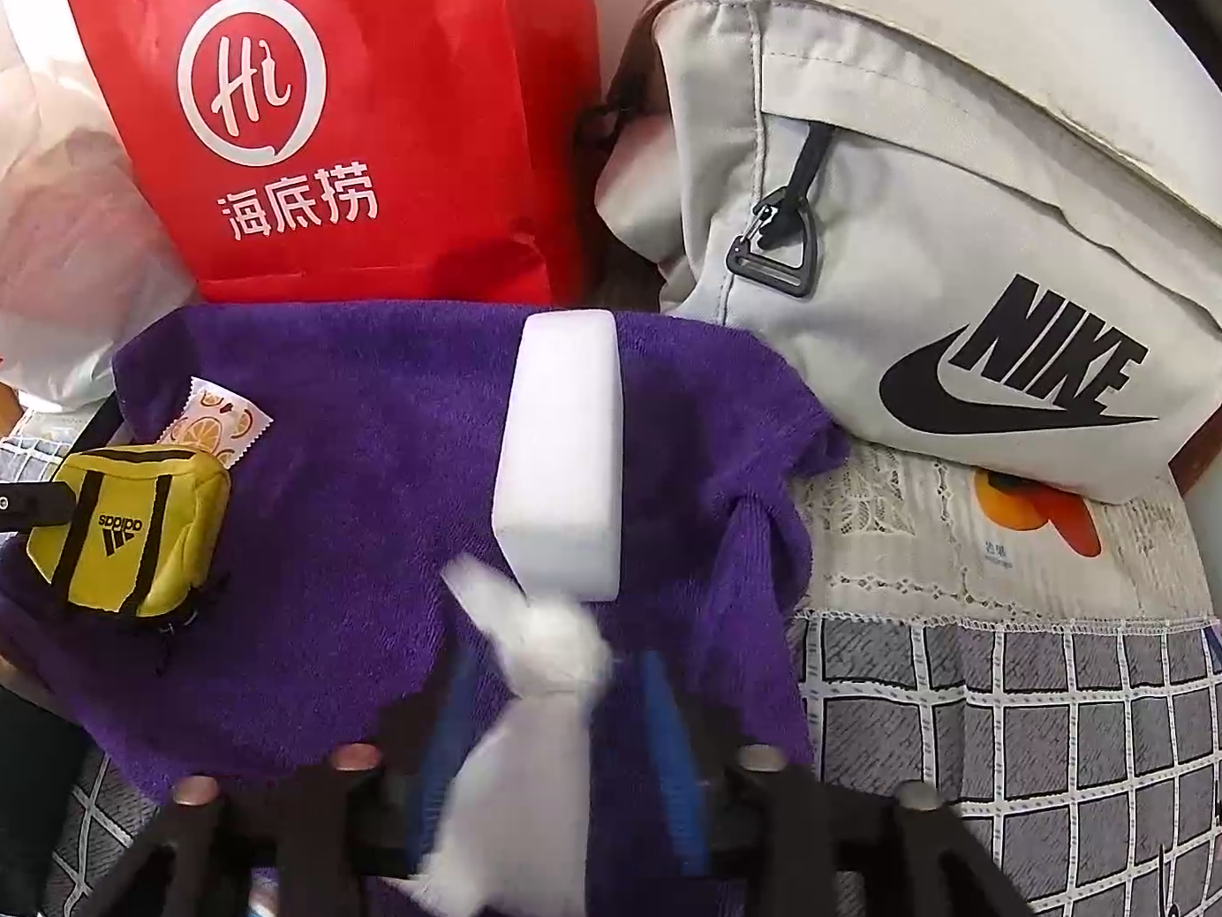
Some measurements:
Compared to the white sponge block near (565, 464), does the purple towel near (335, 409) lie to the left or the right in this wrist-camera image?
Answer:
left
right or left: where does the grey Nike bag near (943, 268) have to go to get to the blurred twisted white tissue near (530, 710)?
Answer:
left
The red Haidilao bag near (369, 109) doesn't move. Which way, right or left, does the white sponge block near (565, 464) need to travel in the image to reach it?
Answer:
left
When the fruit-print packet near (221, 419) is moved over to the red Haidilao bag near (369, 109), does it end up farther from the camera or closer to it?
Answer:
closer
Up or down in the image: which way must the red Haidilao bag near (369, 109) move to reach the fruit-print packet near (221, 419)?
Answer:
down
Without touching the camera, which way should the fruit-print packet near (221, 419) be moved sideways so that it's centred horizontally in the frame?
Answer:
right
